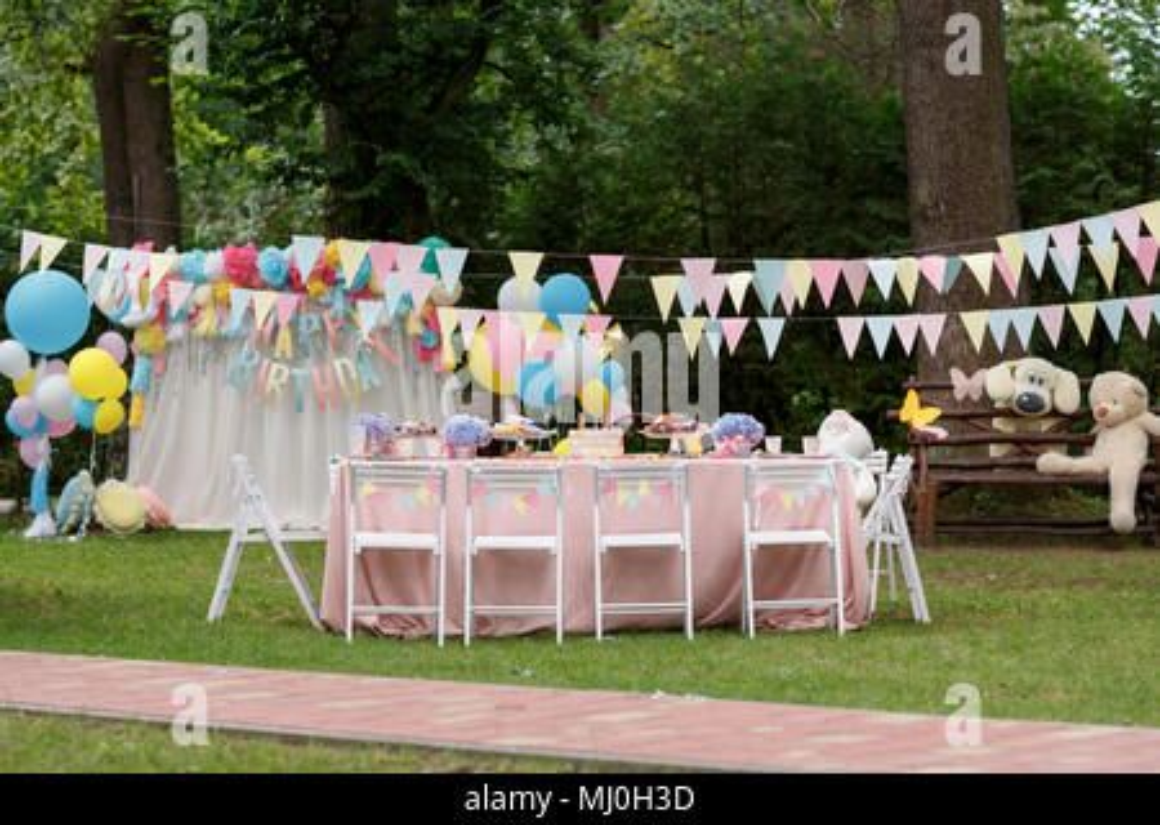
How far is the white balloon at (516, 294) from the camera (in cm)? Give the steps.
Edge pixels: (496, 294), (539, 294)
True size ≈ 33.1 cm
Size in the image = 539 − 496 = 43 px
Focal length ≈ 1800 px
Distance = focal length × true size / size in the image = 1800 × 33.1 / 43 = 1385.6 cm
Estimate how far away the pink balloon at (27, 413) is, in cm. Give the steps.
Edge pixels: (15, 398), (34, 432)
True size ≈ 31.4 cm
Size in the image = √((34 − 15)² + (432 − 398)²) = 39 px
Distance = focal length × true size / size in the image = 1800 × 31.4 / 39 = 1449.2 cm
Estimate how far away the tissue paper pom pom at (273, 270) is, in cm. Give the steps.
Edge pixels: (274, 246), (274, 288)
True size ≈ 34.9 cm
Size in the image = 288 − 246 = 42 px
Distance = focal length × true size / size in the image = 1800 × 34.9 / 42 = 1495.7 cm
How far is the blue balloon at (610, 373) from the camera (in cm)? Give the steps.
Edge pixels: (609, 358), (609, 393)
True size ≈ 25.0 cm
Size in the image = 393 − 358 = 35 px
Distance = focal length × true size / size in the image = 1800 × 25.0 / 35 = 1285.7 cm
